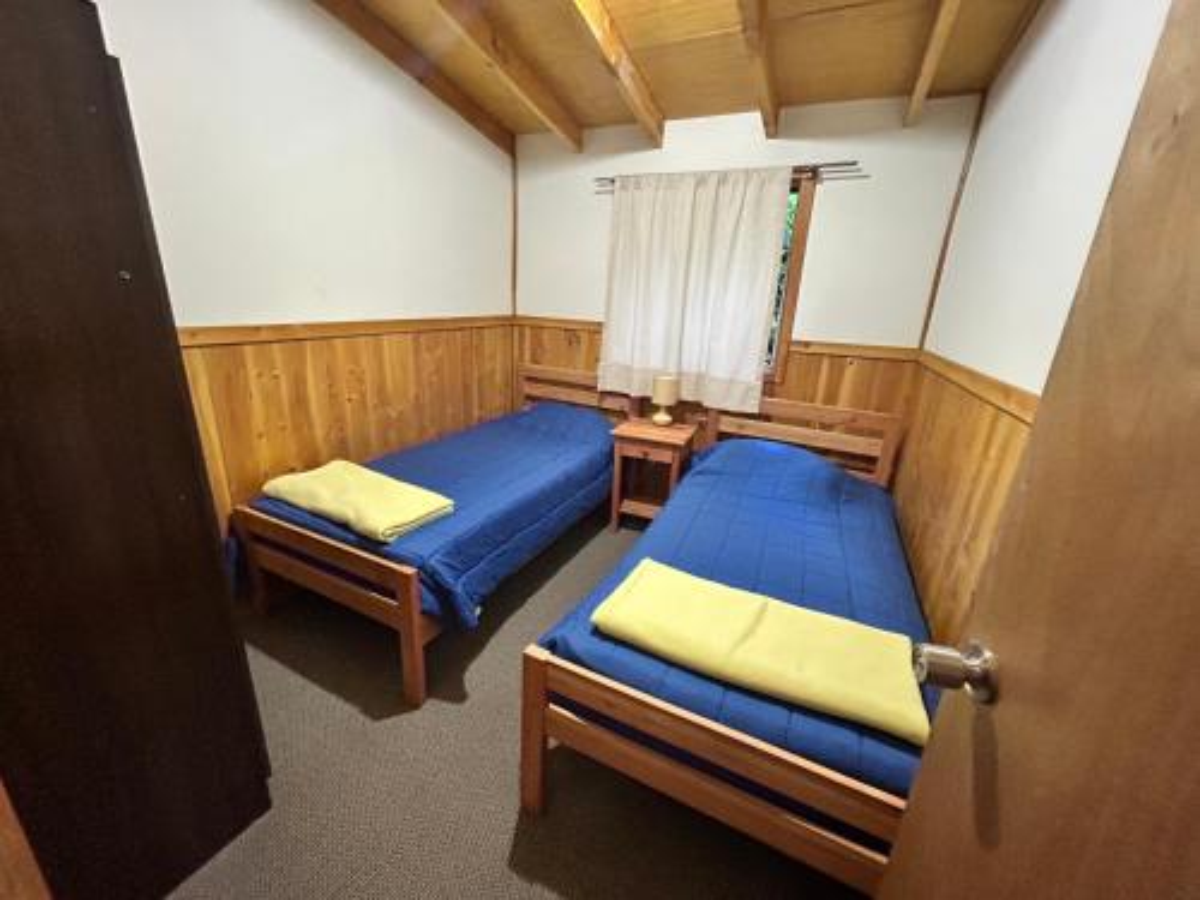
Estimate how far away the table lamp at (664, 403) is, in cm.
297.3
